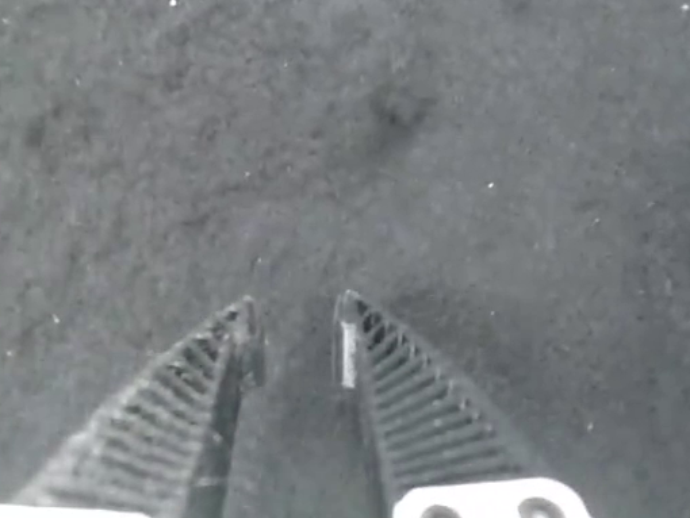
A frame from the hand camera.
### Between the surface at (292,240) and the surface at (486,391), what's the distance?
About 57 millimeters.

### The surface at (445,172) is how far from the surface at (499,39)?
~36 millimeters

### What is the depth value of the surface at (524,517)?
Looks like 79 millimeters.

